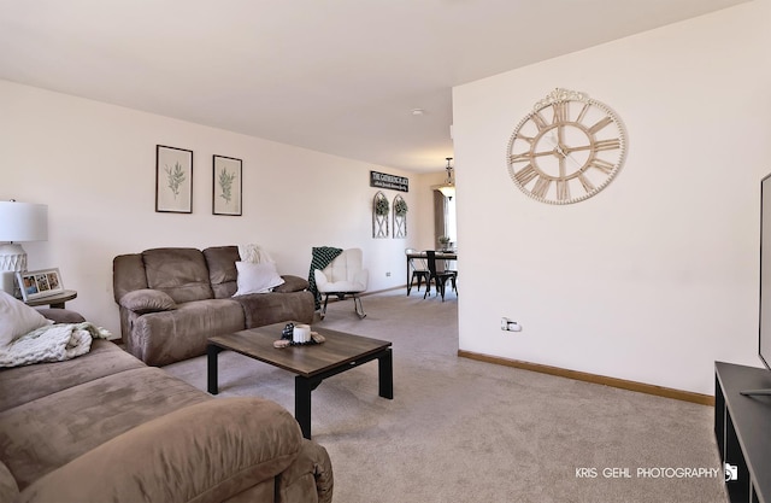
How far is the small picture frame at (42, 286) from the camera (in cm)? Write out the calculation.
Edges: (18, 286), (61, 276)
Actual size ~ 32.7 cm
Size in the image = sqrt((61 - 18)**2 + (286 - 276)**2) = 44 px
Focal length ~ 370 px
Distance from the camera = focal length * actual size / size in the image = 370 * 32.7 / 44 = 275.0 cm
